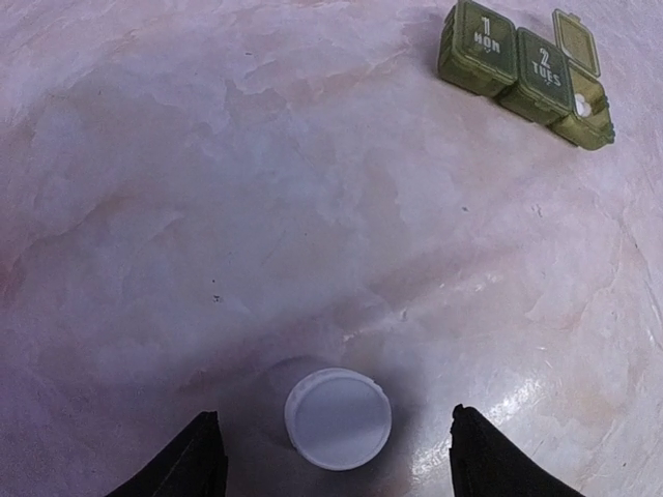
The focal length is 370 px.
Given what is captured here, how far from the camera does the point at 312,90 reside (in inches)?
5.00

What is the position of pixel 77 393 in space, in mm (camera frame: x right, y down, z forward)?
(-82, 46, 91)

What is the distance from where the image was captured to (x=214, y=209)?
0.112 m

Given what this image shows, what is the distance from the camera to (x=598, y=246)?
13.7 cm

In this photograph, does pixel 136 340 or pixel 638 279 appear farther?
pixel 638 279

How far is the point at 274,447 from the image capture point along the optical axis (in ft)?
0.325

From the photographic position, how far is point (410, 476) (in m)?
0.103

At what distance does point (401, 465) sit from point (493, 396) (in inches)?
1.59

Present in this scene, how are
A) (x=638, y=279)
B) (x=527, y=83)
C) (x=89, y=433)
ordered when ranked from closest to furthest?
1. (x=89, y=433)
2. (x=527, y=83)
3. (x=638, y=279)

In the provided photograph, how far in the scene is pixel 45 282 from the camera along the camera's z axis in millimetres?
96

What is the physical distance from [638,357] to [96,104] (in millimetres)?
264

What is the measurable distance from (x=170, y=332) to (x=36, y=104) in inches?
4.38

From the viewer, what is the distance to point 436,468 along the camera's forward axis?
0.345 ft

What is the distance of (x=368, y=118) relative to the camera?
12.8 cm

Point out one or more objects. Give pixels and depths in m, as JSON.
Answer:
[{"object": "white round cap", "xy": [338, 418], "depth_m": 0.093}, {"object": "containers", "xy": [523, 71], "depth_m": 0.120}]

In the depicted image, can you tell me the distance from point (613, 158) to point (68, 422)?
10.54 inches

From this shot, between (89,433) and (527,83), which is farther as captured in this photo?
(527,83)

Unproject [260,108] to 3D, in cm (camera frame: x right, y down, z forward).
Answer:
(-2.6, -5.0, 12.2)
